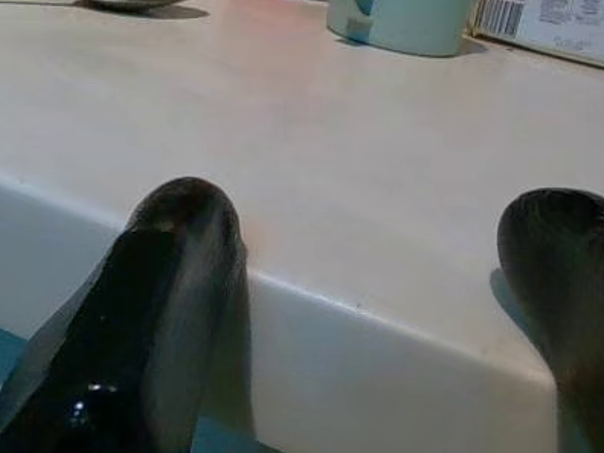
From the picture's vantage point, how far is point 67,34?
0.225 m

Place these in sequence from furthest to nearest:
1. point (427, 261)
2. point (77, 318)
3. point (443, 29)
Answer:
point (443, 29) → point (427, 261) → point (77, 318)

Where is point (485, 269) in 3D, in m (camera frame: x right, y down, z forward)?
(0.036, 0.008, 0.120)

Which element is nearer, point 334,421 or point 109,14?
point 334,421

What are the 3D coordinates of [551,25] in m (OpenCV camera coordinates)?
(0.168, -0.135, 0.395)

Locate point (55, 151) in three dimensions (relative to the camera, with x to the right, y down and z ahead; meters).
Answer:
(-0.053, -0.016, 0.133)

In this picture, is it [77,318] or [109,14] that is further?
[109,14]

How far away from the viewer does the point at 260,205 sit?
5.02 inches

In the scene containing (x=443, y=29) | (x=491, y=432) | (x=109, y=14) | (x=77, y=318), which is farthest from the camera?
(x=443, y=29)

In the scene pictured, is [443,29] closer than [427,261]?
No

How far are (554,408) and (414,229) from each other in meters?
0.049

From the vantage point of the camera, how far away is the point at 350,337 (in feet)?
0.328

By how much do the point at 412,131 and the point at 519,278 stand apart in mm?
103

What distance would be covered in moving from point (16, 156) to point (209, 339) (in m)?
0.066

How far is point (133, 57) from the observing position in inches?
8.42

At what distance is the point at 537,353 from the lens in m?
0.097

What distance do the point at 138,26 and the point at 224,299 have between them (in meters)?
0.191

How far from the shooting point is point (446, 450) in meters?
0.101

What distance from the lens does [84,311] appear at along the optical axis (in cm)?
6.9

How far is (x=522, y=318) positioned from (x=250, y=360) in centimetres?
4.7

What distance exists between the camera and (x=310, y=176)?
5.75 inches

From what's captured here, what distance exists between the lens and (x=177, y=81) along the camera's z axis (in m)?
0.197

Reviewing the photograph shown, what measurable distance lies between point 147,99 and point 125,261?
0.360 feet
